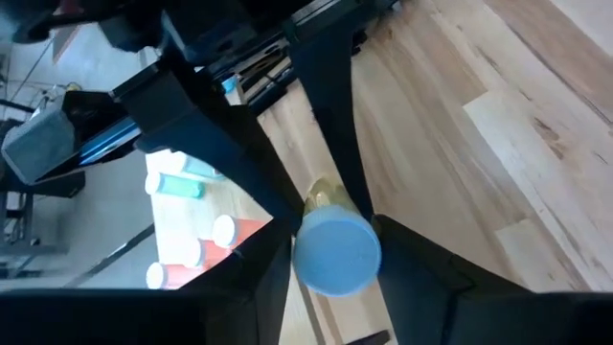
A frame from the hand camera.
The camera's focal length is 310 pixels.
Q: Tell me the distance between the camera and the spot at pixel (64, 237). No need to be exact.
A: 2891 millimetres
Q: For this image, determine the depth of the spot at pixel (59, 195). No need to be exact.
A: 2915 millimetres
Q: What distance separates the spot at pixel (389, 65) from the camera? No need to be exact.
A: 436 millimetres
